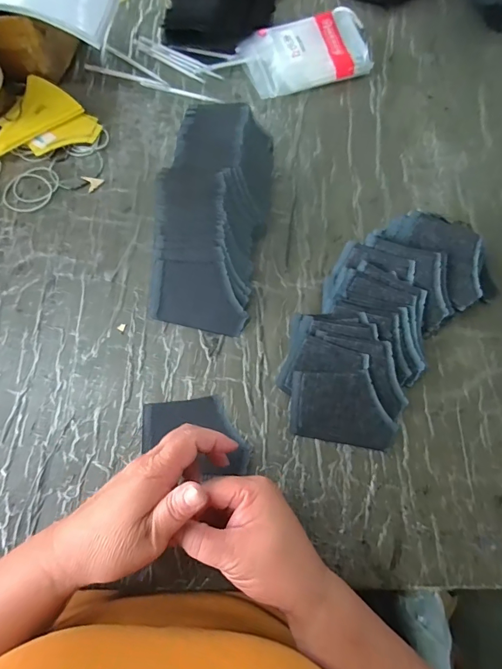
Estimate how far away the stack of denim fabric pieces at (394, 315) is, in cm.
41.2
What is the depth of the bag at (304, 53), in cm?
53.6
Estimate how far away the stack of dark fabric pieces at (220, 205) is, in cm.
44.6
